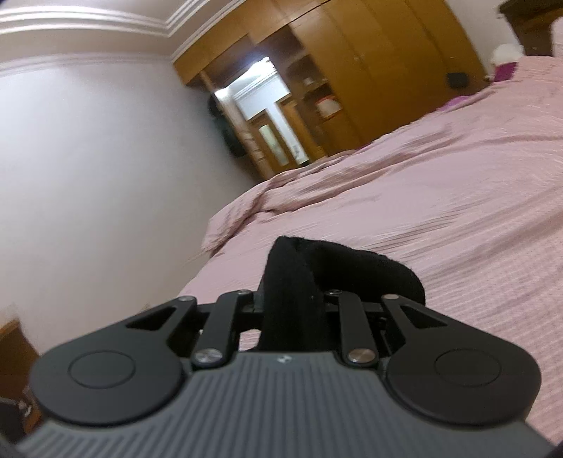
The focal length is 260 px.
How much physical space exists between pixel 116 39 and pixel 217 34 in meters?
1.18

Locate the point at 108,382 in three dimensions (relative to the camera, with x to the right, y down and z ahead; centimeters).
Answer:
(-3.9, 3.6, 3.9)

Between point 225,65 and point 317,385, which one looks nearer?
point 317,385

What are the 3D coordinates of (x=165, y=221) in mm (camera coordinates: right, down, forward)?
(-990, 8, 1972)

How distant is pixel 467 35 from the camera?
167.8 centimetres

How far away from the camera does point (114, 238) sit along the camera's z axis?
1519 millimetres

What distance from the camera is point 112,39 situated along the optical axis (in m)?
1.61

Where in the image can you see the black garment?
(317,268)

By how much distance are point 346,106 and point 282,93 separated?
3.913 ft

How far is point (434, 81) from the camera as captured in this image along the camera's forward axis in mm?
2052

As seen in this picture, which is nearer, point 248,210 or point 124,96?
point 248,210

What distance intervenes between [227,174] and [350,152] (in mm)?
2060

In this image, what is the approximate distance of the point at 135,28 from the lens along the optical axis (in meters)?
1.70

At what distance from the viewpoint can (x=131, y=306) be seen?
1450 millimetres

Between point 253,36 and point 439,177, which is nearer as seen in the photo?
point 439,177

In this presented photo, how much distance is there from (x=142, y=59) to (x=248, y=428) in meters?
3.28

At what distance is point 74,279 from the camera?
3.842ft

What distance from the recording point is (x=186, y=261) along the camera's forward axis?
78.97 inches
